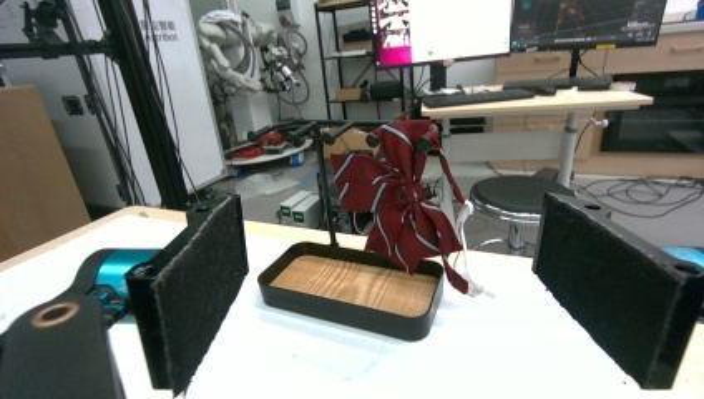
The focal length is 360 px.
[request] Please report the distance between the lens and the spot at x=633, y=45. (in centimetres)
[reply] Its depth is about 137.9 cm.
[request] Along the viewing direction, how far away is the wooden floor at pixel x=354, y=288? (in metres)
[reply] Close to 0.413 m.
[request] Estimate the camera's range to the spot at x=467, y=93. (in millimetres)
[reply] 1542 mm.
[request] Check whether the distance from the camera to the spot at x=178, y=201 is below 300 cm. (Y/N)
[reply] Y
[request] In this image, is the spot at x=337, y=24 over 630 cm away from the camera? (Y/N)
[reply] N
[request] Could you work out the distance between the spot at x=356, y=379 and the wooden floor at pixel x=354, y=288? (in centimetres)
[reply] I get 11.6 cm.
